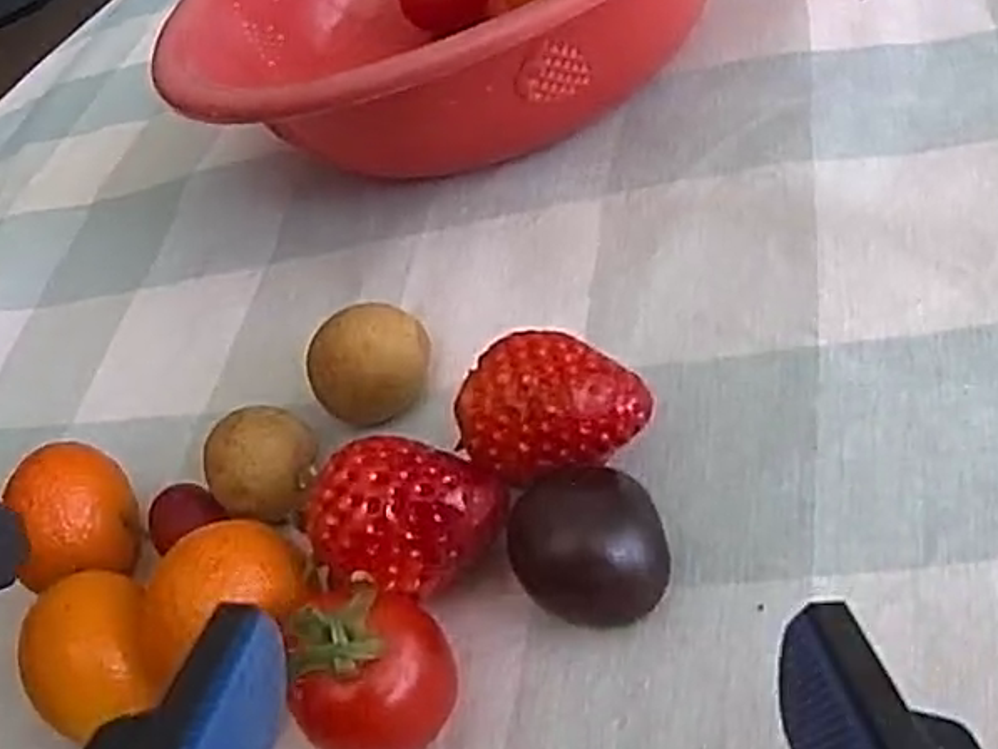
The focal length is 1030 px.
<question>In a mirrored copy of this image, which would be further left, the tomato near 371,672 or the dark plum?</question>
<answer>the dark plum</answer>
<question>Suppose a robot labels objects in order along a horizontal pass, and the dark plum gets a later label than the tomato near 371,672. Did it start at the left or right?</question>
<answer>left</answer>
